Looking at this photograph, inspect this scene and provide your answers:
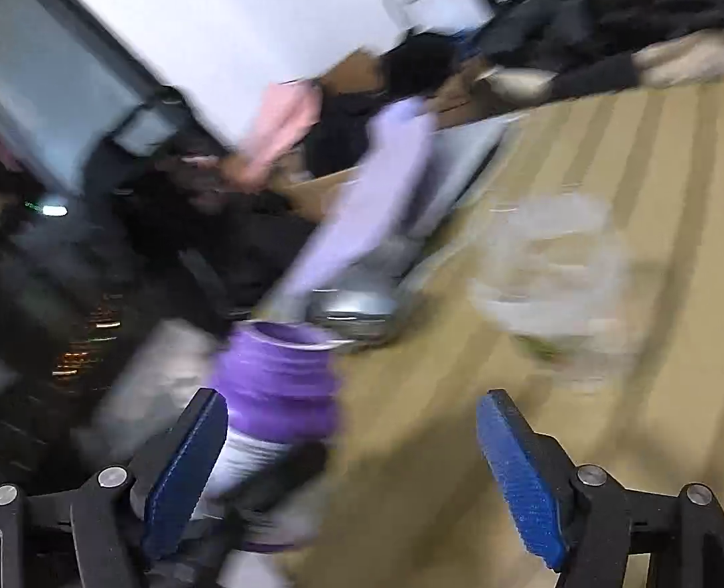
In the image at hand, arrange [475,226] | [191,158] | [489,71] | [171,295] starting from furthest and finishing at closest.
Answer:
[191,158]
[171,295]
[489,71]
[475,226]

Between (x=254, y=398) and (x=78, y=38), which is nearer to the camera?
(x=254, y=398)

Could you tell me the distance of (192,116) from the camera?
0.96 m

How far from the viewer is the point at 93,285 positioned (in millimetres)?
2834

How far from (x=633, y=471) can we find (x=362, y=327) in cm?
22.3

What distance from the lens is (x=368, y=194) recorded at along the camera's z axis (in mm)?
427

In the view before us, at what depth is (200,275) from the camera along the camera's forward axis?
104.4cm

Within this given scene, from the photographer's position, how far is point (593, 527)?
56 mm

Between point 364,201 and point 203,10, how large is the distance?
5.416 ft

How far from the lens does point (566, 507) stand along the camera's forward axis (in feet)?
0.21

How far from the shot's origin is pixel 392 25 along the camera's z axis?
1064 millimetres

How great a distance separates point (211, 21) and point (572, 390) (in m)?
1.91

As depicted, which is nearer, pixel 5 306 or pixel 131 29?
pixel 131 29

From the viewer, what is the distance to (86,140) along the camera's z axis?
139.2cm

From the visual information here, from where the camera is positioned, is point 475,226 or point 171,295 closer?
point 475,226

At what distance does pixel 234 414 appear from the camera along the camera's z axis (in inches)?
5.77

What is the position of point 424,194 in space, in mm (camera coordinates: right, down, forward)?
(66, -104, 422)

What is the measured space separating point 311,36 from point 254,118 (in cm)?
47.0

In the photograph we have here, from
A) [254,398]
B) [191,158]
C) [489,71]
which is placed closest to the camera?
[254,398]

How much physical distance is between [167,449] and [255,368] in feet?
0.23

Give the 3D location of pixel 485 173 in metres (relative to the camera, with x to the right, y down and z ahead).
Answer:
(0.130, -0.125, 0.405)

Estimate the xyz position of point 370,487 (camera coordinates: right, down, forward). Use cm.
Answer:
(0.6, 12.9, 25.4)
